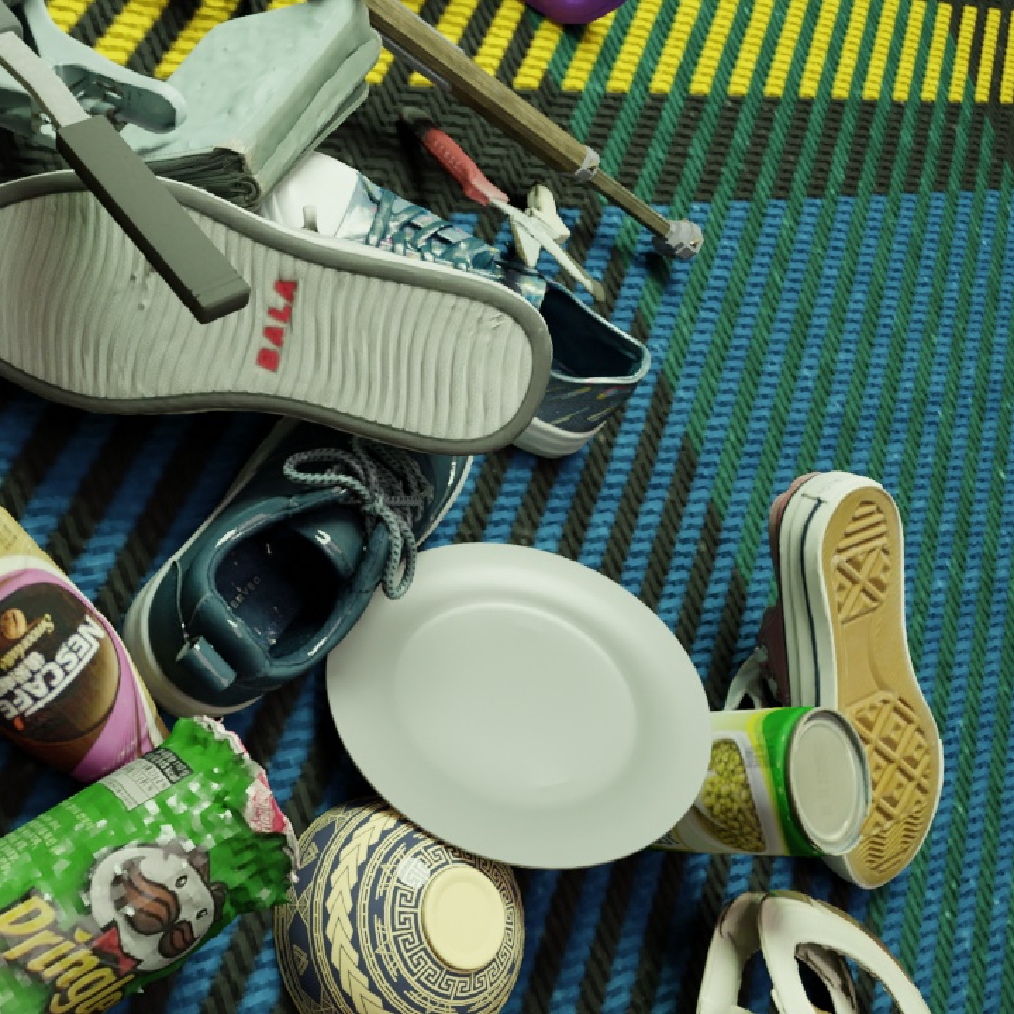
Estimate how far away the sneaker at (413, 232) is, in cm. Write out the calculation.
Edges: (310, 154), (607, 420)
Physical span across the line of sight ≈ 20.3 cm
Span in the image = √((607 − 310)² + (420 − 154)²) = 399 px
Focal length ≈ 1290 px
Depth = focal length × physical span / span in the image = 1290 × 20.3 / 399 = 65.6 cm
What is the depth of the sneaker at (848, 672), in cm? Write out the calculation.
Edges: (796, 477), (869, 888)
Physical span across the line of sight ≈ 22.8 cm
Span in the image = √((869 − 796)² + (888 − 477)²) = 417 px
Depth = focal length × physical span / span in the image = 1290 × 22.8 / 417 = 70.5 cm
